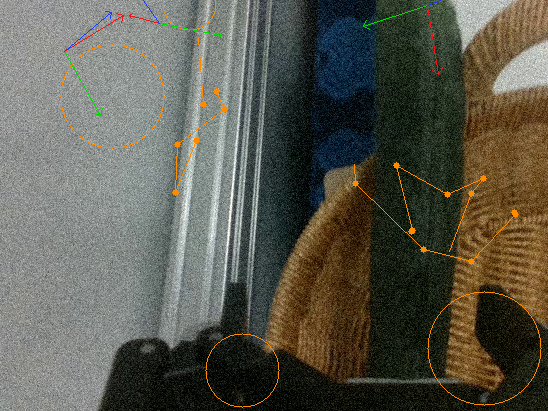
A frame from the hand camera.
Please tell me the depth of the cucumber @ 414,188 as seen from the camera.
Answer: It's about 8.5 inches away.
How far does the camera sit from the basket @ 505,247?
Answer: Around 11.4 inches.
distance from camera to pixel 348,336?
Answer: Close to 11.1 inches.
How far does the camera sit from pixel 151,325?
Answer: I'd say 17.1 inches.
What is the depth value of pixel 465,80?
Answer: Roughly 9.3 inches.
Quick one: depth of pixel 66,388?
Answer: I'd say 14.1 inches.
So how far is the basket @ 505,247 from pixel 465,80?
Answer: 4.1 inches or so.
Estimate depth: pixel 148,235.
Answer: Approximately 17.4 inches.
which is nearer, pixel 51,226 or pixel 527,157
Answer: Pixel 527,157, I think.
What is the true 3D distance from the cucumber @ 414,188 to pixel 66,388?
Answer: It's about 11.0 inches.
